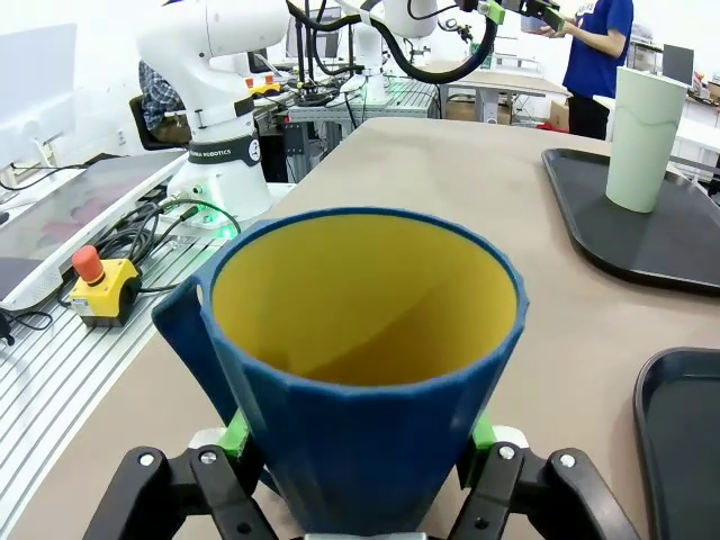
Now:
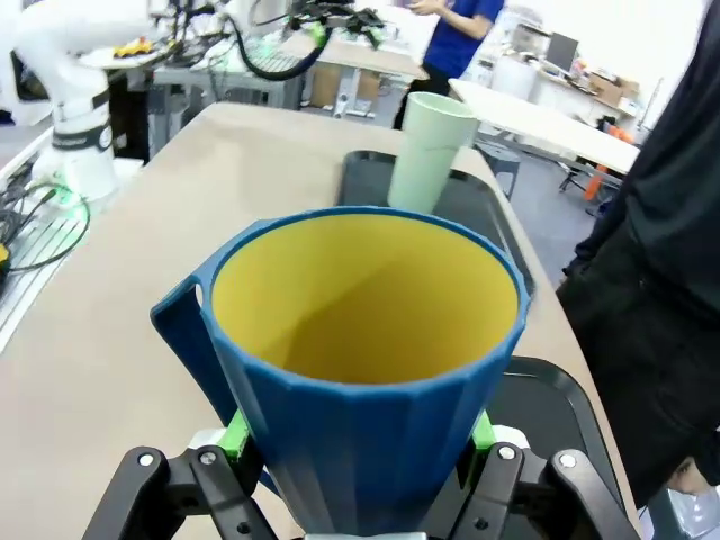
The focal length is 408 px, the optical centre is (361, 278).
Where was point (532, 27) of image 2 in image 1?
[644, 44]
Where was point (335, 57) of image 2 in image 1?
[477, 81]
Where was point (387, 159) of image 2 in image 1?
[585, 157]
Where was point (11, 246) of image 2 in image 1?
[143, 267]
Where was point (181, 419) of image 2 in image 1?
hidden
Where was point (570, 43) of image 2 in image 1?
[686, 53]
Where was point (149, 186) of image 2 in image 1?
[320, 185]
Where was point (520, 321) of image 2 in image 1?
on the gripper
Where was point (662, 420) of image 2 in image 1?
out of view
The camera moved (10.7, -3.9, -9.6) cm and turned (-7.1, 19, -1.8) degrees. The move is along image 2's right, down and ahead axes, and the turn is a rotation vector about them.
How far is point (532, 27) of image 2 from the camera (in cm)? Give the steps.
Match in image 1: (644, 44)
Lens distortion: too large to triangulate
Estimated depth ≈ 376.2 cm
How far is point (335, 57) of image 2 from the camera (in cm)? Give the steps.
Match in image 1: (477, 81)
Lens distortion: too large to triangulate
Estimated depth ≈ 141.5 cm
